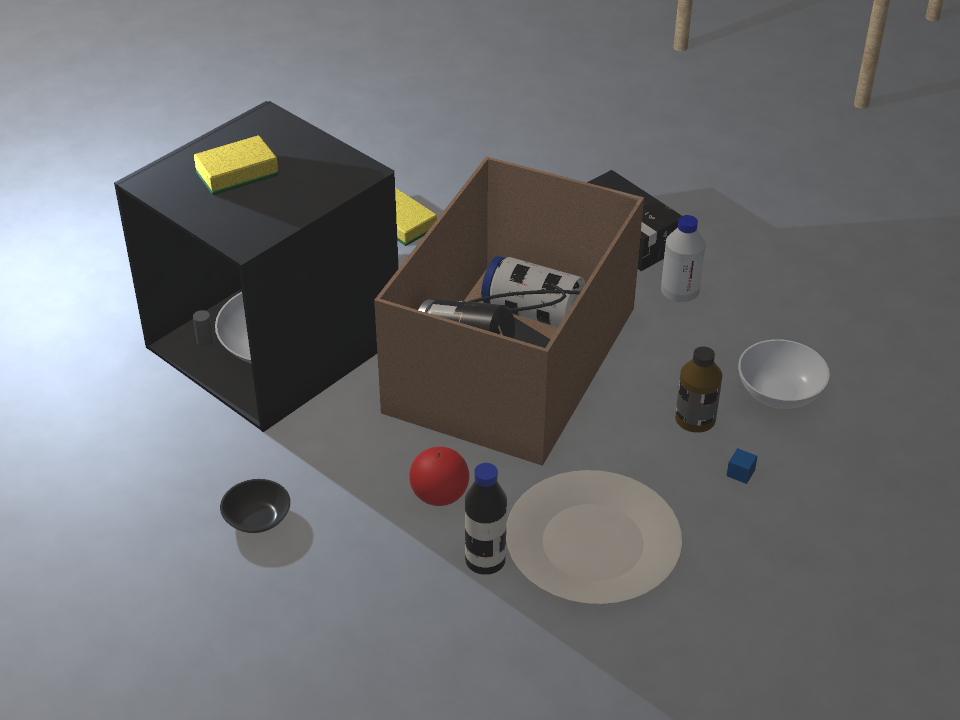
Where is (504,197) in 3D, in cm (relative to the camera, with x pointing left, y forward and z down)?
(-3.9, 242.9, -25.6)

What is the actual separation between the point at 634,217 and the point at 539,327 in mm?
248

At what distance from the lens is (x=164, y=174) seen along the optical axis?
220.2 centimetres

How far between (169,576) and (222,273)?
57.1 centimetres

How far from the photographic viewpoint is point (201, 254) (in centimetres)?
238.4

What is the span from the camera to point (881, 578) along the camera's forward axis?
206.1cm

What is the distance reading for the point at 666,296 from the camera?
2489mm

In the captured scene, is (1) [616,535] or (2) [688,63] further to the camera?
(2) [688,63]

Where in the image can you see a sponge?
(236,165)

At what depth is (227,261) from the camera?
2437 millimetres

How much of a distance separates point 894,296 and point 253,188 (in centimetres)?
104.7

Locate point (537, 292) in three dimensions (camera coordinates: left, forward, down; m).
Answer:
(-0.088, 2.364, -0.103)

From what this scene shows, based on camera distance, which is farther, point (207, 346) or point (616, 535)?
point (207, 346)

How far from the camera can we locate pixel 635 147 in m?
2.80

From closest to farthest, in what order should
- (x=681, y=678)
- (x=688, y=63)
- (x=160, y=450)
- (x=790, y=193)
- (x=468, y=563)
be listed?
1. (x=681, y=678)
2. (x=468, y=563)
3. (x=160, y=450)
4. (x=790, y=193)
5. (x=688, y=63)

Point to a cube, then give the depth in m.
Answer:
[741,466], 2.171 m

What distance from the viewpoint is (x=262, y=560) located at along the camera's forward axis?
6.830 ft

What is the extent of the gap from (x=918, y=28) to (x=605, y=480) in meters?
1.45

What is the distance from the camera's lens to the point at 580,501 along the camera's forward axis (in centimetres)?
215.5
